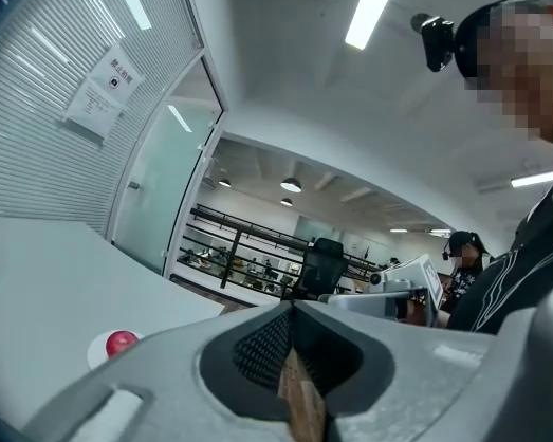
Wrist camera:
Which object has the greater depth, the spot at pixel (x=163, y=273) or the spot at pixel (x=253, y=125)?
Answer: My answer is the spot at pixel (x=253, y=125).
For this photo, is the spot at pixel (x=354, y=114) or the spot at pixel (x=224, y=104) closer to the camera?
Answer: The spot at pixel (x=224, y=104), it seems.
Guess how far the spot at pixel (x=357, y=95) is from the lens.
Answer: 2.17 m or so.
From this vantage point, how far off is the spot at pixel (x=416, y=162)?
Answer: About 2.15 m from the camera.
Range to the spot at pixel (x=309, y=81)?
Answer: Depth: 2.20 m.
In three-dimensional space, how far apart are the spot at pixel (x=253, y=125) and the spot at pixel (x=357, y=95)?
Answer: I'd say 1.93 m.
What is the true 3D distance from the spot at pixel (x=224, y=104) to the spot at pixel (x=354, y=114)?
Answer: I'd say 2.03 m.
